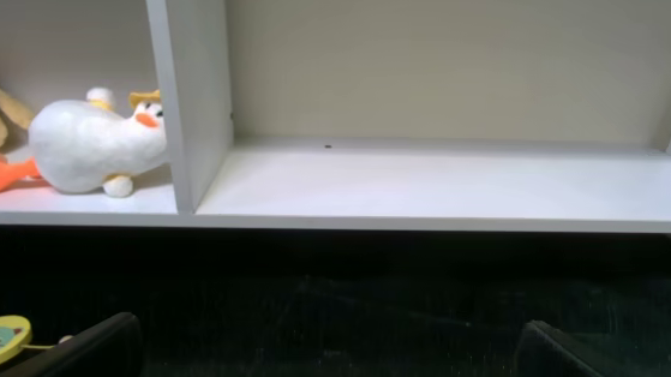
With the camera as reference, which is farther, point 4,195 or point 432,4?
point 432,4

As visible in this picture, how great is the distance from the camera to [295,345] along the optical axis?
1.027 ft

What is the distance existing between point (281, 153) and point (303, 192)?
0.339 feet

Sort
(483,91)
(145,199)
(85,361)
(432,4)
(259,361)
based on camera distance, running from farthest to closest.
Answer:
(483,91) → (432,4) → (145,199) → (259,361) → (85,361)

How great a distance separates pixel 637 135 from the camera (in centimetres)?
49.7

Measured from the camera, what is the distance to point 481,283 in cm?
39.1

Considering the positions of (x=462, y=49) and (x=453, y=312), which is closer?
(x=453, y=312)

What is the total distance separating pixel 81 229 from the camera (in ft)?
1.530

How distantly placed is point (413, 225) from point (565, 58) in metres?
0.302

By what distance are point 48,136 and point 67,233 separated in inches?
7.42

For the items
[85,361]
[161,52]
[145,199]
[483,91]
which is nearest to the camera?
[85,361]

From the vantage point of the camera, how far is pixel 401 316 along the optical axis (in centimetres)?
34.7

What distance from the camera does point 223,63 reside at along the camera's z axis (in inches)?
16.29

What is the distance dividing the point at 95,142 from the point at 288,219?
0.172 meters

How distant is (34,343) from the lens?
30.8 cm

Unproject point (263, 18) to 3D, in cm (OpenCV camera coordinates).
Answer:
(-7.8, -18.4, 43.1)

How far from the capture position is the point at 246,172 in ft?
1.270

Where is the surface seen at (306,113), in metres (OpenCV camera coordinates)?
(-0.035, -0.090, 0.476)

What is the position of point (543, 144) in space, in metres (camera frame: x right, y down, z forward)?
(0.257, -0.054, 0.489)

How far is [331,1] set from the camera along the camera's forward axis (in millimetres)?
427

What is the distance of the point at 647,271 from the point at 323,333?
13.97 inches

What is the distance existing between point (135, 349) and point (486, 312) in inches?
12.97

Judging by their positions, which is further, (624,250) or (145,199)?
(624,250)
